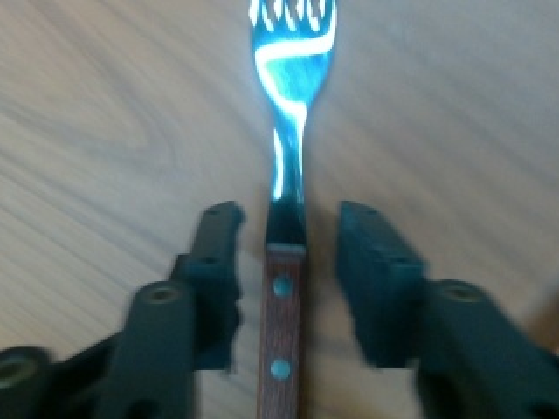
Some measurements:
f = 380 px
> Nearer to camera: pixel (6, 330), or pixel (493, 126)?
pixel (493, 126)
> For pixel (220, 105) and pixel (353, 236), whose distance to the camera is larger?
pixel (220, 105)
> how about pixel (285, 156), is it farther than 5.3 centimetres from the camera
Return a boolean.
true
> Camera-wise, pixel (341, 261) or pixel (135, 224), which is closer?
pixel (341, 261)
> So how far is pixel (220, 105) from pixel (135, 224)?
approx. 4.9 centimetres
